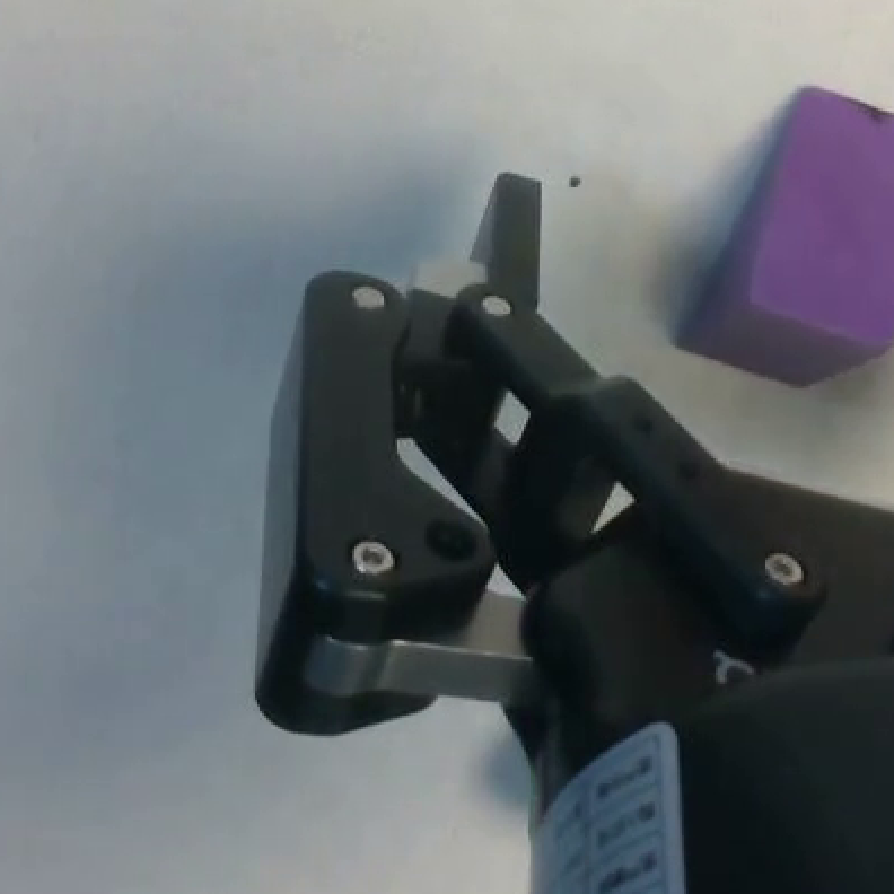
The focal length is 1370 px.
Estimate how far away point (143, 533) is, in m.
0.315
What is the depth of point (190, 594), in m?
0.326
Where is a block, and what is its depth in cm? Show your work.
Location: (802, 299)
Opposite edges: (772, 377), (868, 107)
Apparent size = sqrt((868 - 772)^2 + (377 - 107)^2) = 287 px
Actual size: about 5.5 cm
Depth = focal length * actual size / apparent size = 1370 * 5.5 / 287 = 26.3 cm
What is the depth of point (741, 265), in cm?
24.8
